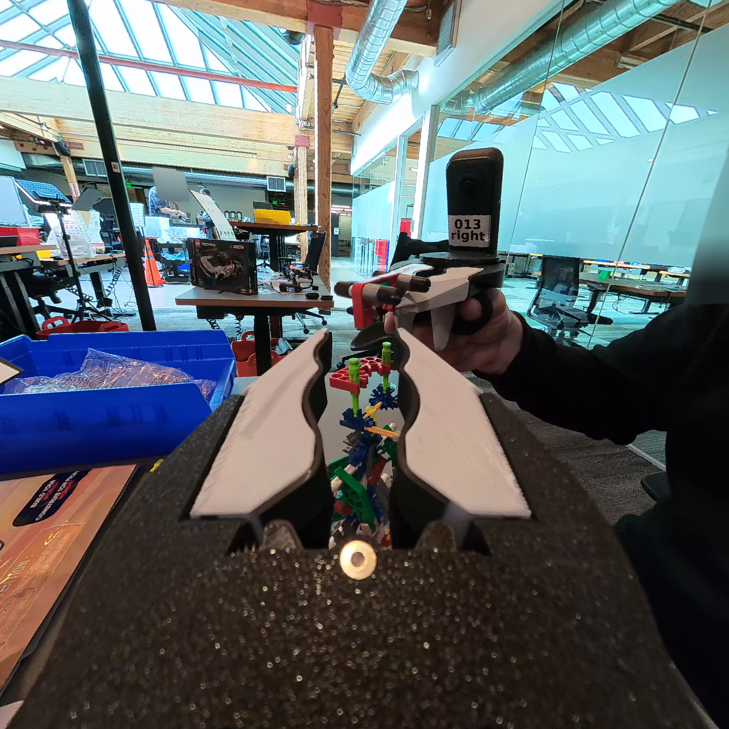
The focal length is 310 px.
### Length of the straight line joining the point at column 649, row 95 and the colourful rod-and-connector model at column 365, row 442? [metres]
around 2.35 metres

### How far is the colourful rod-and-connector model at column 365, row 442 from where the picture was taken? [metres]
around 0.21 metres

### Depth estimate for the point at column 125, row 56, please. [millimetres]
around 4558 millimetres

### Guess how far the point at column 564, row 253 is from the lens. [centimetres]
around 201 centimetres

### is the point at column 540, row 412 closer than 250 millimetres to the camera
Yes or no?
no

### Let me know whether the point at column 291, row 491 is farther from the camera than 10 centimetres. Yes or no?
no

